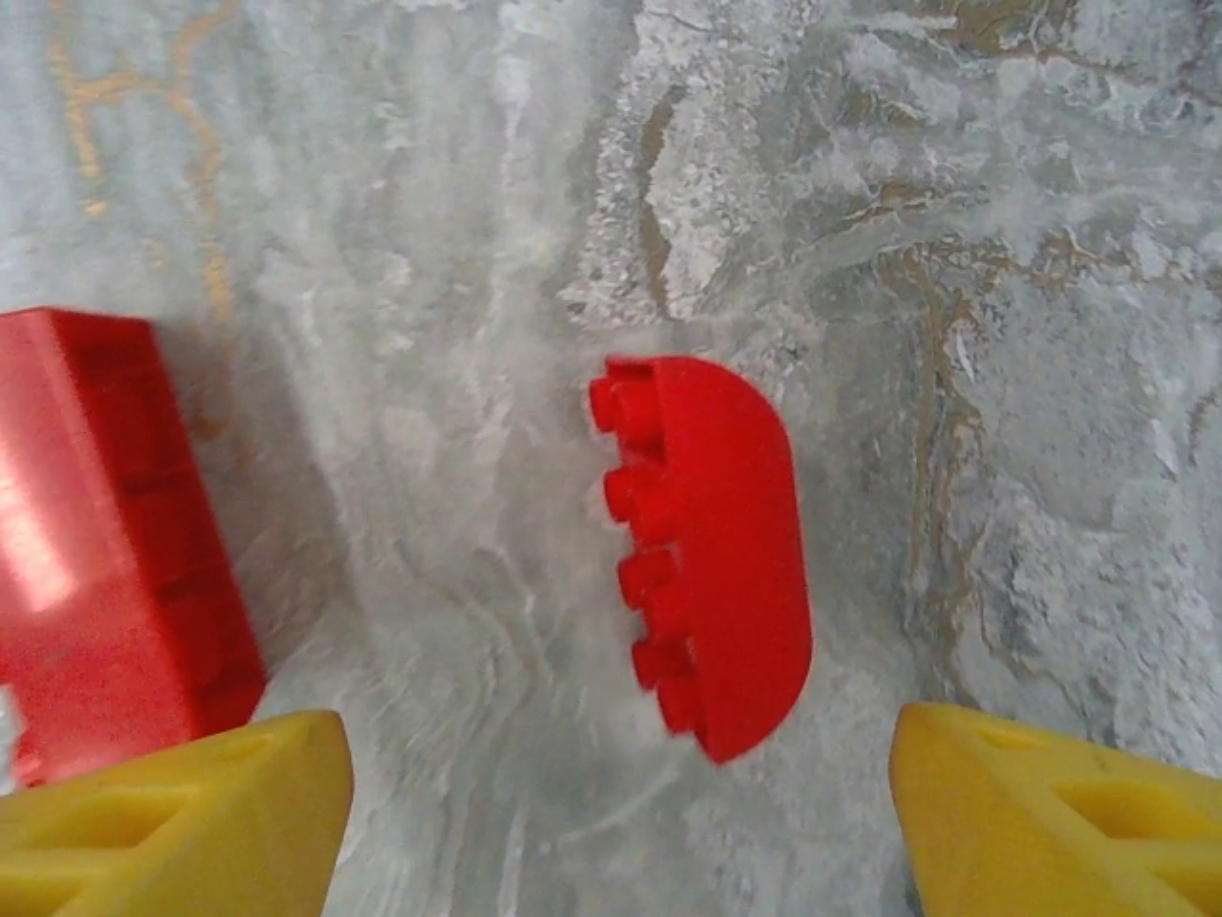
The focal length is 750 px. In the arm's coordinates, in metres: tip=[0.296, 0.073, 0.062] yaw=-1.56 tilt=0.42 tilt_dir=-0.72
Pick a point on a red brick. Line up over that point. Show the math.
Red brick: at (115, 516)
Where the gripper would land: (548, 620)
Gap right in the image ≈ -0.059 m
Gap up in the image ≈ 0.030 m
Image right, in the arm's axes = (cos(yaw), sin(yaw)) = (cos(-1.56), sin(-1.56)) = (0.011, -1.000)
Image up, in the arm's axes = (-sin(yaw), cos(yaw)) = (1.000, 0.011)
Move = gap right × image right + gap up × image up = -0.059 × (0.011, -1.000) + 0.030 × (1.000, 0.011) = (0.029, 0.059) m
Goal = tip + move = (0.296, 0.073) + (0.029, 0.059) = (0.325, 0.132) m
Length of the move = √(0.029² + 0.059²) = 0.066 m
Lined up before the move (within 0.02 m)? 0.066 ≥ 0.02, so no
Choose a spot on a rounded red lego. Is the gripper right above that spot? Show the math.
Rounded red lego: at (711, 554)
Where the gripper would land: (548, 620)
Gap right in the image ≈ 0.018 m
Gap up in the image ≈ 0.019 m
Image right, in the arm's axes = (cos(yaw), sin(yaw)) = (cos(-1.56), sin(-1.56)) = (0.011, -1.000)
Image up, in the arm's axes = (-sin(yaw), cos(yaw)) = (1.000, 0.011)
Move = gap right × image right + gap up × image up = 0.018 × (0.011, -1.000) + 0.019 × (1.000, 0.011) = (0.019, -0.018) m
Goal = tip + move = (0.296, 0.073) + (0.019, -0.018) = (0.315, 0.055) m
Length of the move = √(0.019² + (-0.018)²) = 0.026 m
Lined up (within 0.02 m)? 0.026 ≥ 0.02, so no
